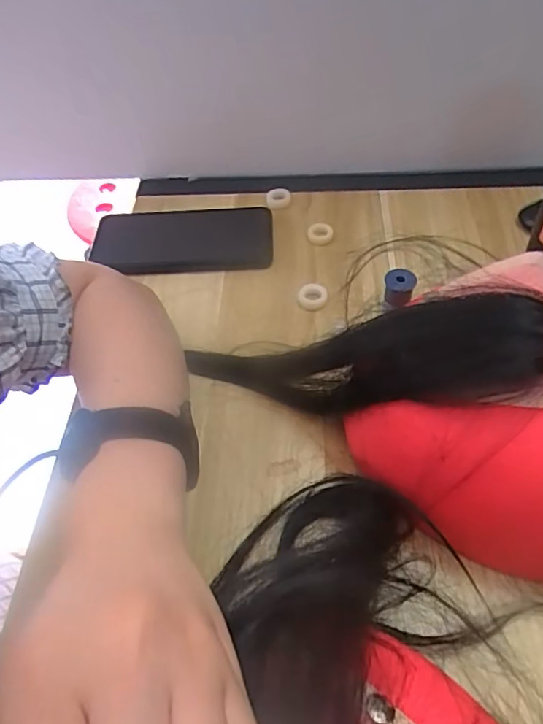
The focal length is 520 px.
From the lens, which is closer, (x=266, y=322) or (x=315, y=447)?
(x=315, y=447)

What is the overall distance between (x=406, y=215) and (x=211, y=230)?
184mm

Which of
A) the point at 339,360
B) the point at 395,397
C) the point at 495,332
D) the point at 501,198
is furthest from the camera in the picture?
the point at 501,198

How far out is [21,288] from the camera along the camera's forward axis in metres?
0.295

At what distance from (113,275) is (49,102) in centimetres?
21.0

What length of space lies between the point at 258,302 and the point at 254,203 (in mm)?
130

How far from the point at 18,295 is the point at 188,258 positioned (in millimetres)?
205

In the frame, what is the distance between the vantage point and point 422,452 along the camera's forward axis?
25.8 centimetres

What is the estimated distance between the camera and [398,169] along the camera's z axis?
0.518m

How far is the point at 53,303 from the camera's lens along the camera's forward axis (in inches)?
12.10

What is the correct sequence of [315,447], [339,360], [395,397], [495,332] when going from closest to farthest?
[495,332]
[395,397]
[339,360]
[315,447]

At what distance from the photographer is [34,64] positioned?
40.8 centimetres

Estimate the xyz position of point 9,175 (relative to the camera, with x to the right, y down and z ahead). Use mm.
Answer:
(-284, -203, 570)

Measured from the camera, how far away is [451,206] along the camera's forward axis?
49.1 centimetres

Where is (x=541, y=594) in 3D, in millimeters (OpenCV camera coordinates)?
(147, 127, 287)

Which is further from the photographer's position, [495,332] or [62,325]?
[62,325]

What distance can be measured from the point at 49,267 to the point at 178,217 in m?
0.208

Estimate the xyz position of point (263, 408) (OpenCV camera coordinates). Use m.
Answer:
(-0.006, 0.033, 0.373)

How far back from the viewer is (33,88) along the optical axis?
440 millimetres

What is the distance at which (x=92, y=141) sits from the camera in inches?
19.35

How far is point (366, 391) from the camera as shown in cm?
29.3

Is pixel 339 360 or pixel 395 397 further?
pixel 339 360

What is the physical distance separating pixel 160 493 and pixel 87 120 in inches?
14.77
